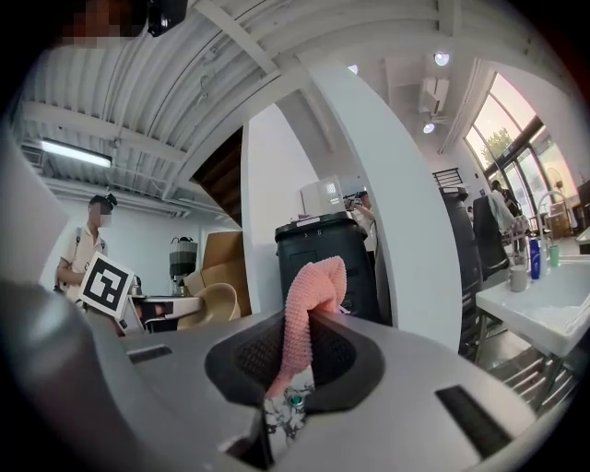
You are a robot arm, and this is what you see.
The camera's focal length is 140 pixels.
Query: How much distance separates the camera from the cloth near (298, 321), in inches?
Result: roughly 3.6 in
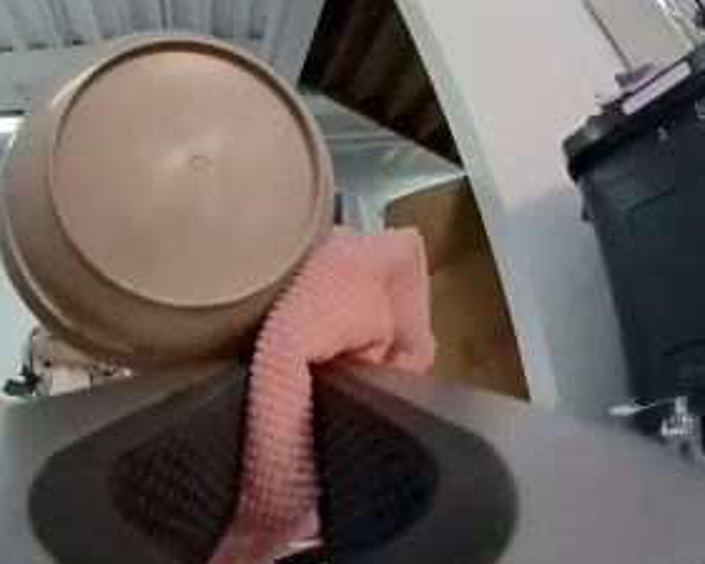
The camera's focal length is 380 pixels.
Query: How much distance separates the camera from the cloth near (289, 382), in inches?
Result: roughly 4.1 in
